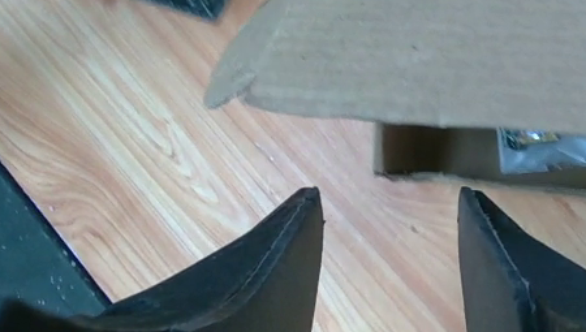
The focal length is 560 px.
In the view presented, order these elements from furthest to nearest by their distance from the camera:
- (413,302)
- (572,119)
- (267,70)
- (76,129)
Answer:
(76,129)
(413,302)
(267,70)
(572,119)

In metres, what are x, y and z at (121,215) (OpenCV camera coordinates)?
(-0.089, 0.026, 0.318)

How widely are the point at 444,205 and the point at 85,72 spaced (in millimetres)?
212

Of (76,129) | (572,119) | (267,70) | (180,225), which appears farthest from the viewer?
(76,129)

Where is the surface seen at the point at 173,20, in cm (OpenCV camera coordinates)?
(-6.2, -7.8, 30.8)

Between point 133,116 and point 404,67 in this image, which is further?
point 133,116

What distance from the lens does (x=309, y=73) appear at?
0.110m

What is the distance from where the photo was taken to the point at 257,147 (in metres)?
0.287

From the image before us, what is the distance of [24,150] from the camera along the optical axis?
34.5 cm

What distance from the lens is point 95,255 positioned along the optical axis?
0.324 metres

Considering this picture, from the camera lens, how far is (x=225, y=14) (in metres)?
0.296

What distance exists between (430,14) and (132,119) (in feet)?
0.773

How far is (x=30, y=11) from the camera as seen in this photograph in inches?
13.62

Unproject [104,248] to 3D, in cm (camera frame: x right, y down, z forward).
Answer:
(-9.8, 4.3, 32.2)

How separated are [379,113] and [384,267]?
17.1 centimetres

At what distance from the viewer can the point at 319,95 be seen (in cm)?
10.6

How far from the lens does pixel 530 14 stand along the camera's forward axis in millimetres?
102

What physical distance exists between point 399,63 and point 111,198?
24.8 cm

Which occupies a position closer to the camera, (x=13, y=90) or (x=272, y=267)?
(x=272, y=267)

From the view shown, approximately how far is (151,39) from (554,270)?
269 mm

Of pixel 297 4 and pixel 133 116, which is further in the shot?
pixel 133 116

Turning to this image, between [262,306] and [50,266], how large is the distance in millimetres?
272

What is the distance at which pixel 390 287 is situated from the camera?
0.258 m
